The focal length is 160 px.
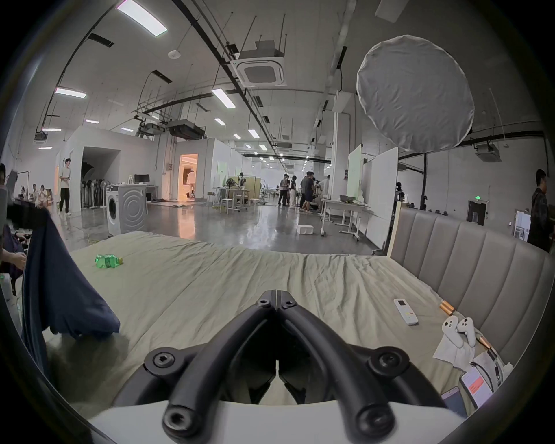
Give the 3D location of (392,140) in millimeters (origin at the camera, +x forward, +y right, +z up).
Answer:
(921, 843, 600)

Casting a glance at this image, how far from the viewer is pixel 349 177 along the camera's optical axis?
4.23 meters

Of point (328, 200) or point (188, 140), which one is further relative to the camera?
point (188, 140)

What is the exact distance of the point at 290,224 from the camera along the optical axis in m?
4.26

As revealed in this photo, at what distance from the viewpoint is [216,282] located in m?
0.58

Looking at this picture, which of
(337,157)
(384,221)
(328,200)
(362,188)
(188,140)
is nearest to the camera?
(384,221)

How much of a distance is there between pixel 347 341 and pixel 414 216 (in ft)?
2.63

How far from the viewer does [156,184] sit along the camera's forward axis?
20.059 feet

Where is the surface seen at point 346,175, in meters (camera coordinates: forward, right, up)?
(5.518, 2.524, 1.711)

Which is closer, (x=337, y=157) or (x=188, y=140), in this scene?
(x=337, y=157)

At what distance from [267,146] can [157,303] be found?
8230 mm

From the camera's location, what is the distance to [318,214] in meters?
6.02

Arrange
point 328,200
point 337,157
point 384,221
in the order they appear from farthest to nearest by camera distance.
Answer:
point 337,157, point 328,200, point 384,221

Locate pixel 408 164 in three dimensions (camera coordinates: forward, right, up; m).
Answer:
(7.083, 7.465, 3.308)

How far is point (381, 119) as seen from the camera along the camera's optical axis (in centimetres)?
86.1

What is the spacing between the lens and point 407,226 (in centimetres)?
78.9

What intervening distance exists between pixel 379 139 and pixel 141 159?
1070.7 centimetres

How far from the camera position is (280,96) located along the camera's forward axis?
563.3 cm

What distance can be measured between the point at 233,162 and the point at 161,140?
12.454 ft

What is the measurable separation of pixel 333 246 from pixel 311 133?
6683 millimetres

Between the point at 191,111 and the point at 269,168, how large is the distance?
4.64 metres

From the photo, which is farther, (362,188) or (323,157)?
(323,157)

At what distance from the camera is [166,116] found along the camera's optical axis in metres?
5.30
